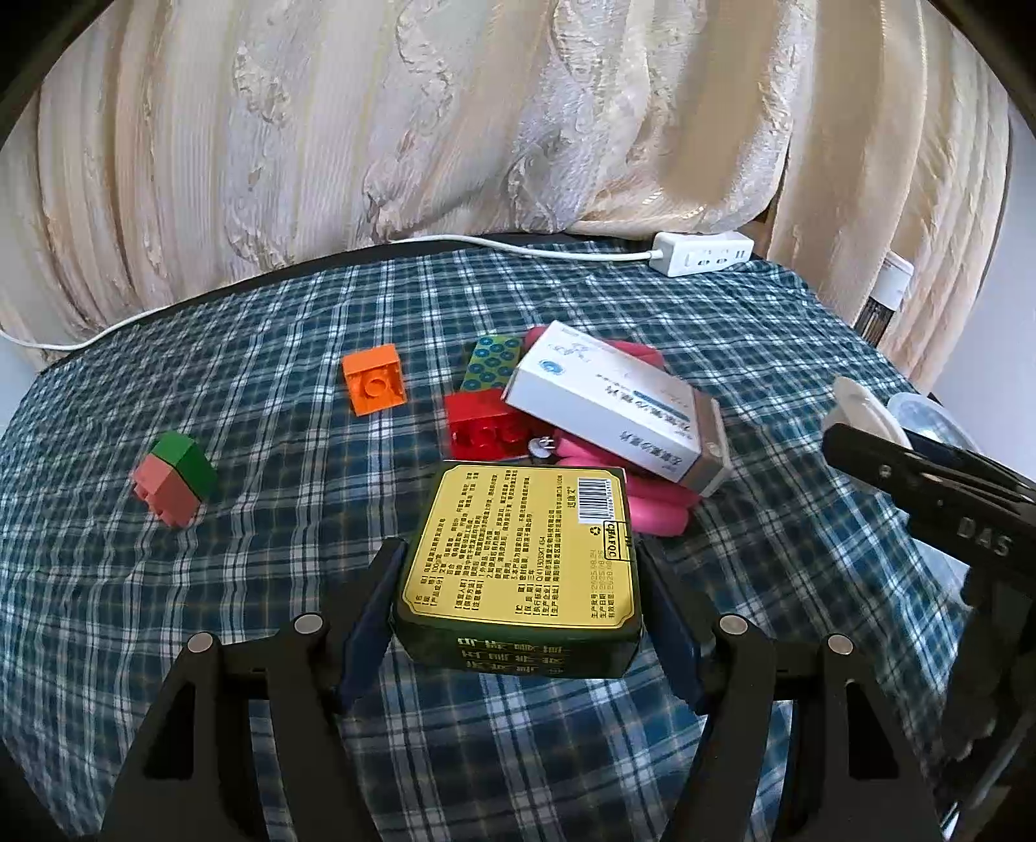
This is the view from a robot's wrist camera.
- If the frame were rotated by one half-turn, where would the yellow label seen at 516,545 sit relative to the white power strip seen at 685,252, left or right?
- Right.
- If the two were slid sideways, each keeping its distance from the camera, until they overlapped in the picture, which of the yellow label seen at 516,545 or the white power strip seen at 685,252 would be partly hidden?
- The white power strip.
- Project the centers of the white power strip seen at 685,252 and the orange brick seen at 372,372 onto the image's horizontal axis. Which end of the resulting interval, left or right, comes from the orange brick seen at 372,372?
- Left.
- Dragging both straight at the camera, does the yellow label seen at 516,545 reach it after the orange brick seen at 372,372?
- No.
